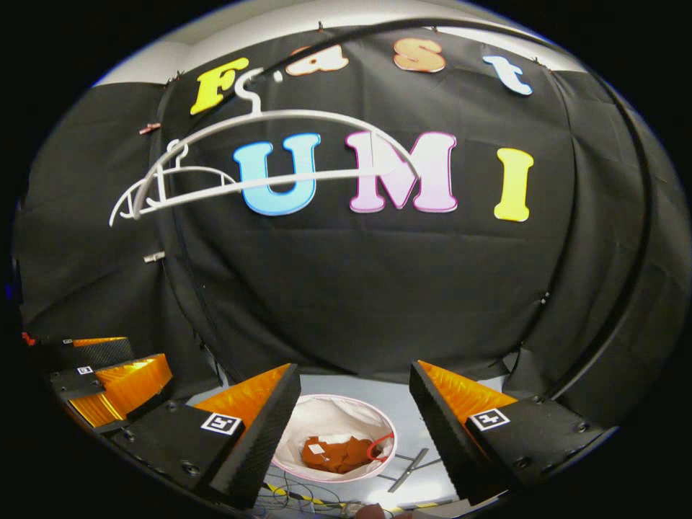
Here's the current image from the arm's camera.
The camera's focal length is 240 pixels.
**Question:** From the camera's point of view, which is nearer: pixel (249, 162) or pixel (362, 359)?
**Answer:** Pixel (249, 162).

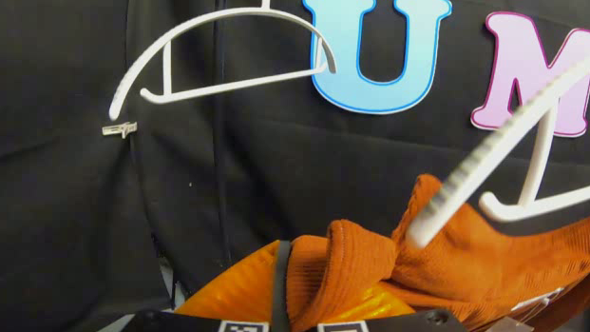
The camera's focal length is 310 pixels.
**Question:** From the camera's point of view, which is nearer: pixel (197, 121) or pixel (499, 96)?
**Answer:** Pixel (499, 96).

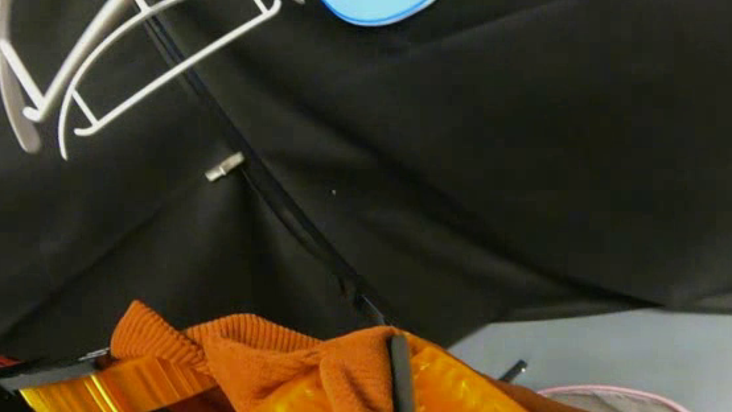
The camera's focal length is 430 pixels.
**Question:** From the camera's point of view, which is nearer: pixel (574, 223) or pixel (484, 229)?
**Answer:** Pixel (574, 223).

